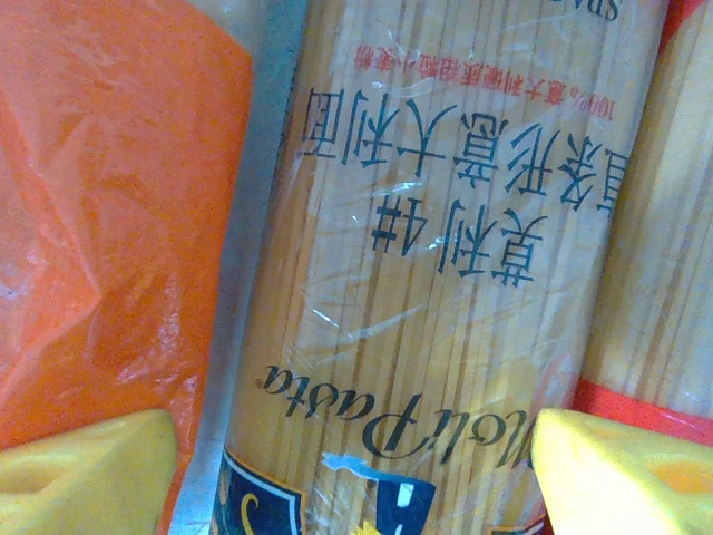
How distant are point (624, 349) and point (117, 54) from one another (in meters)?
0.12

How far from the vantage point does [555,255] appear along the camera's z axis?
0.294 ft

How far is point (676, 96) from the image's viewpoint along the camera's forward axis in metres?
0.10

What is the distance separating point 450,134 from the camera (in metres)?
0.08

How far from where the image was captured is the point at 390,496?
0.09 meters

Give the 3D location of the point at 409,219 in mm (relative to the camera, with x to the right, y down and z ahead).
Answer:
(11, -10, 85)

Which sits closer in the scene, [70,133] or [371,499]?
[70,133]

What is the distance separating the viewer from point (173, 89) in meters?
0.07

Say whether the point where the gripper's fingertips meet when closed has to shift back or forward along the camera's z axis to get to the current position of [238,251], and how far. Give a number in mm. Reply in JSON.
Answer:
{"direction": "forward", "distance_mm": 18}

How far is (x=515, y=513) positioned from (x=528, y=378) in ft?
0.10

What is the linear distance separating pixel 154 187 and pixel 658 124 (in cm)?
11.0

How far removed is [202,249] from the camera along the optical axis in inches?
3.26

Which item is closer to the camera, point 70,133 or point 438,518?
point 70,133

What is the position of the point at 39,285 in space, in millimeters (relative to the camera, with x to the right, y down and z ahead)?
(-49, 3, 69)

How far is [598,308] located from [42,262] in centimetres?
11.4

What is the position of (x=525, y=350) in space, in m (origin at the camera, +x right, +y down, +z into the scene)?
(0.036, 0.017, 0.090)

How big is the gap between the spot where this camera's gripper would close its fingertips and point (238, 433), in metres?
0.03

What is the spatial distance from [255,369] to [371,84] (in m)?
0.06

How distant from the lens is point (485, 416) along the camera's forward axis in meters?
0.09

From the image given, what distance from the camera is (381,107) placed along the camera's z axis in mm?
84

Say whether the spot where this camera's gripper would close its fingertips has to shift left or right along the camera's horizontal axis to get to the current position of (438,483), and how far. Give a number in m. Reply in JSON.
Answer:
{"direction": "right", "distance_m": 0.017}

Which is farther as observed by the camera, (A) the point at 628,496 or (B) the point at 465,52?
(B) the point at 465,52

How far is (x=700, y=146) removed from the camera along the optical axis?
96mm

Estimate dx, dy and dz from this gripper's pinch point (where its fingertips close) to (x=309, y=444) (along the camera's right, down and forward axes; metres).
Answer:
(-0.009, 0.001, -0.003)

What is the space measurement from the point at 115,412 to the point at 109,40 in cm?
6.3
